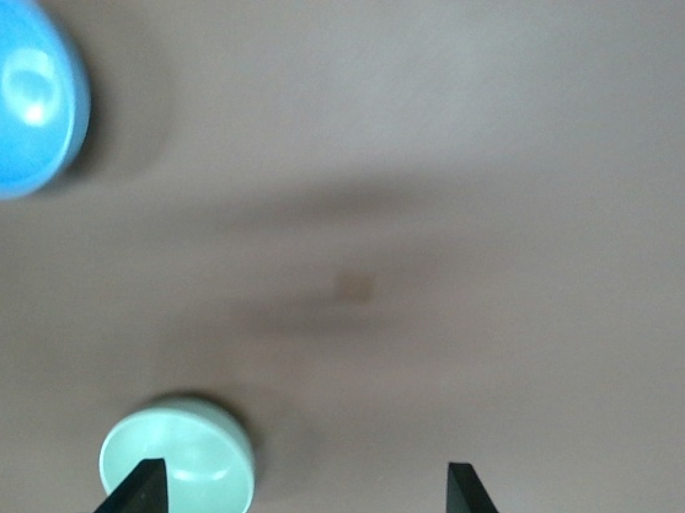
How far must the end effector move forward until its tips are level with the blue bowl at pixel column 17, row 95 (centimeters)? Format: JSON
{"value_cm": 21.2}
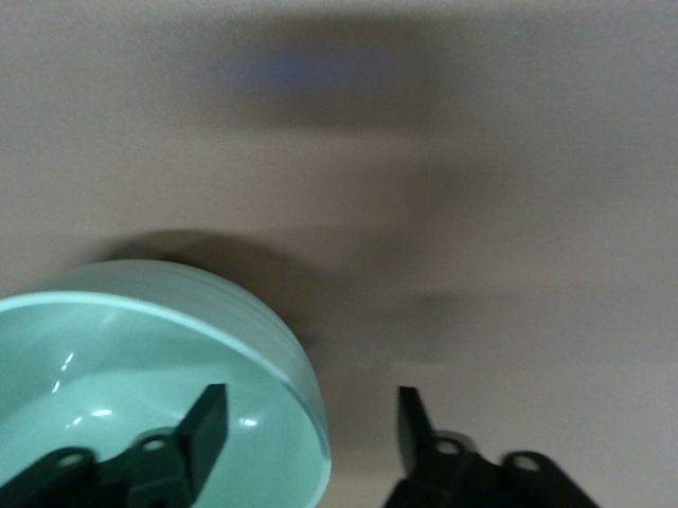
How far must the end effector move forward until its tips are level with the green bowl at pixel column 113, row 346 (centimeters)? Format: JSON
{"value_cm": 1.3}
